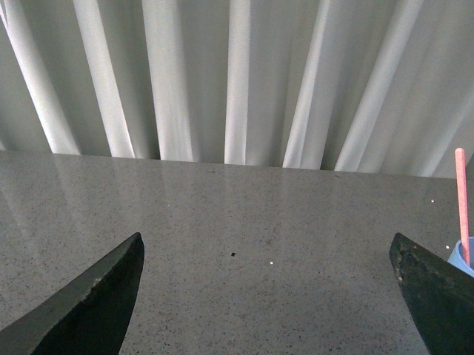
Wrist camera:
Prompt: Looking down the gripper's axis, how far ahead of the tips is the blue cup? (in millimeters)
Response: 169 millimeters.

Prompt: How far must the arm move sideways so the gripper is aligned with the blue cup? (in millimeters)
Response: 242 millimeters right.

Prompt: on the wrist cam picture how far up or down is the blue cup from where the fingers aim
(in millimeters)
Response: 170 millimeters down.

